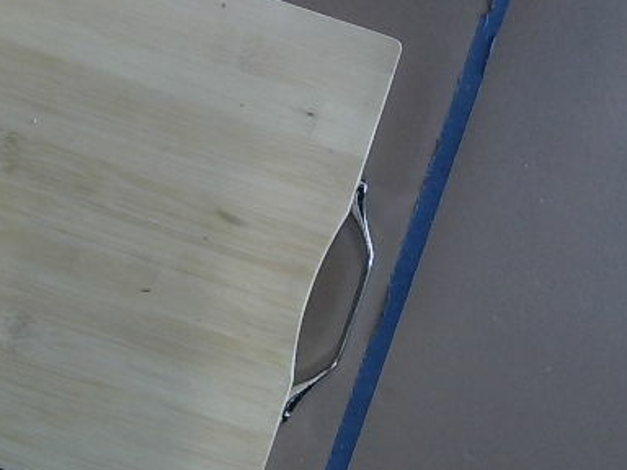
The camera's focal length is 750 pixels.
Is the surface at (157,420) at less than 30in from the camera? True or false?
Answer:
true
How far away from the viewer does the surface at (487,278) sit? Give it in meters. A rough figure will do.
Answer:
0.35
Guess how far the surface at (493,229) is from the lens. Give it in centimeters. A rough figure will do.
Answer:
35
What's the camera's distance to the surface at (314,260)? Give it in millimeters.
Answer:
338
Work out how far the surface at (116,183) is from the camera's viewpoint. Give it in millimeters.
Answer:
331
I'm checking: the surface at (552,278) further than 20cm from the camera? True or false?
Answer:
true
